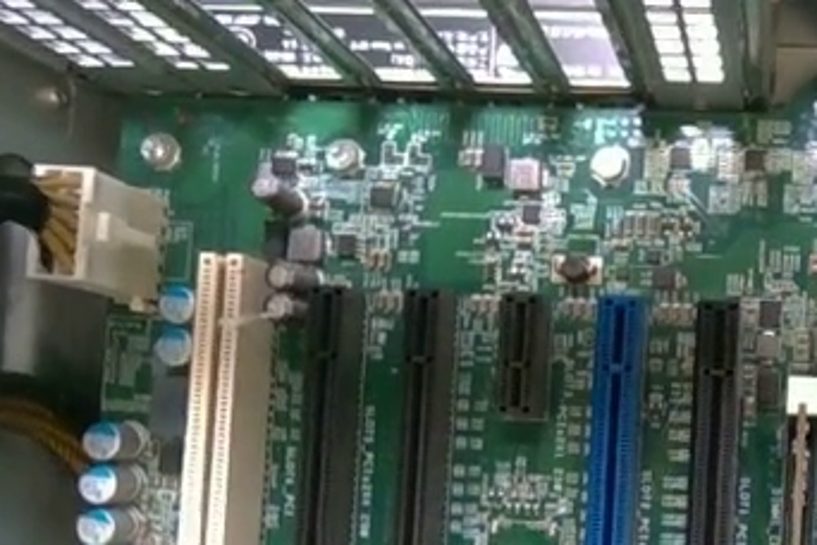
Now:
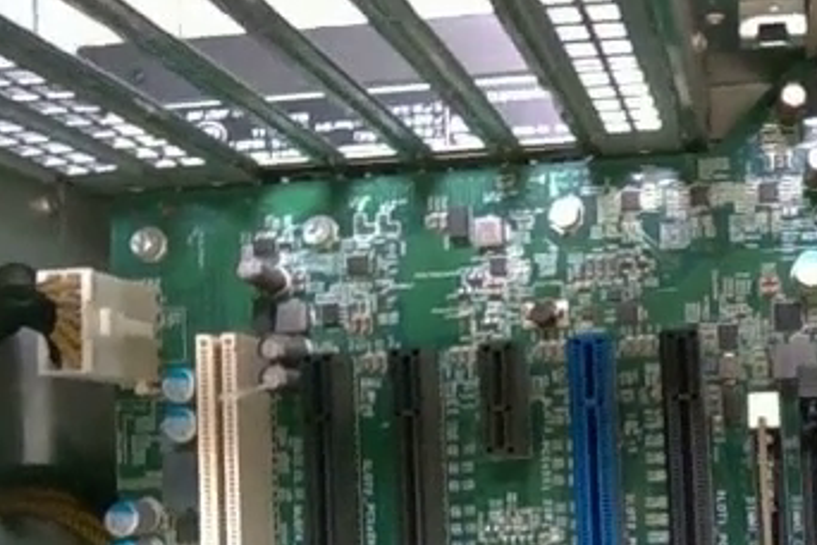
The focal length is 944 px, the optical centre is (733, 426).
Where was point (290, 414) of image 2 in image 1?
[293, 348]
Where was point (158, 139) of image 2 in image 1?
[181, 36]
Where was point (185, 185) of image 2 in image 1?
[206, 91]
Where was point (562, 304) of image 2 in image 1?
[596, 261]
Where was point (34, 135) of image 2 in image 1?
[46, 15]
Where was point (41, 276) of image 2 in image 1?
[39, 170]
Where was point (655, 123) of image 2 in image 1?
[718, 74]
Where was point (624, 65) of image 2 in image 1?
[696, 2]
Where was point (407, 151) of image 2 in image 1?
[447, 79]
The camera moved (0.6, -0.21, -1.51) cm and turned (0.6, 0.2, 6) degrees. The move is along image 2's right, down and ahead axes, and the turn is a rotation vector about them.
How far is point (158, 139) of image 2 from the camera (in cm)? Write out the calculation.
Match in image 1: (181, 36)
Lens distortion: too large to triangulate
Depth by eye ≈ 19.5 cm
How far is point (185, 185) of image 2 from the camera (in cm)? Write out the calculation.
Match in image 1: (206, 91)
Lens distortion: small
With the camera's turn undone = (206, 91) rotated by (-0.6, -0.2, -6) degrees = (172, 158)
Shift in y = 158 - 185 = -27 px
Pixels from centre = 158 - 426 = -268 px
Depth = (focal length * move down - pixels from centre * move ahead) / shift = (944 * (-0.21) - (-268) * (-1.51)) / (-27) = (-198.24 - 404.68) / (-27) = -602.92 / (-27) = 22.3 cm
